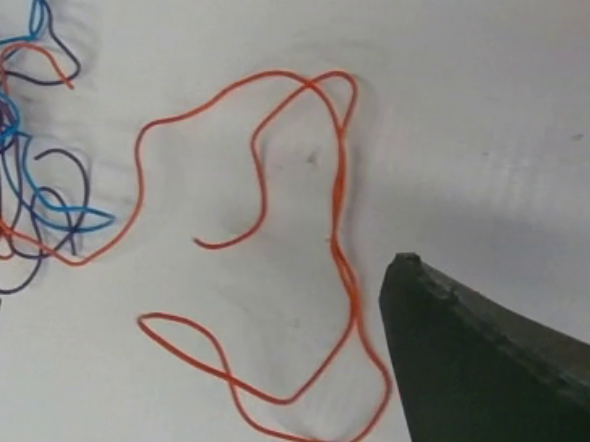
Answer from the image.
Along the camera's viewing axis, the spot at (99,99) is 294 millimeters out.
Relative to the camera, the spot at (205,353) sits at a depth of 279 millimeters.
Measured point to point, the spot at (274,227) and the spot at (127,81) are 91 millimeters apart.
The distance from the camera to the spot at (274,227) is 267 millimeters.
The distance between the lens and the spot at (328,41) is 256 millimeters.
